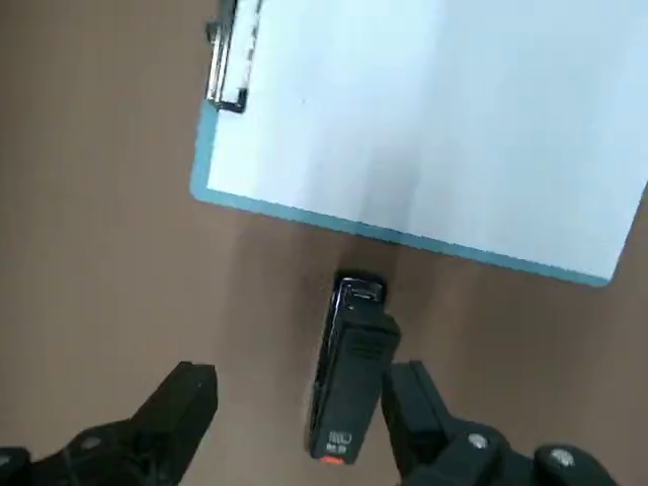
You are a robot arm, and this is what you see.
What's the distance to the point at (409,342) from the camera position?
29.4 centimeters

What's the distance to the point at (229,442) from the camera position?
31.0 centimeters

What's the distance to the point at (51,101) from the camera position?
26.4 centimeters

